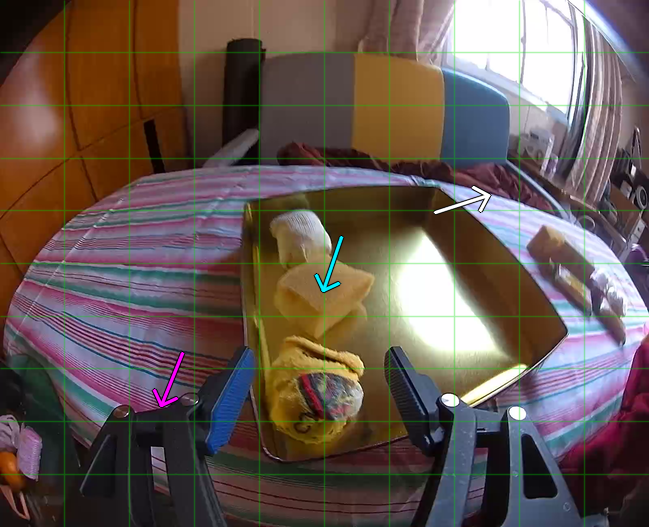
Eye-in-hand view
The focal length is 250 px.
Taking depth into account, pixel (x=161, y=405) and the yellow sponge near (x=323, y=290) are 169 mm apart.
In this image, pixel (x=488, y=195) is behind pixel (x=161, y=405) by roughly 297 mm.
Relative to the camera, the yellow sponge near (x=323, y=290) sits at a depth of 197 mm.
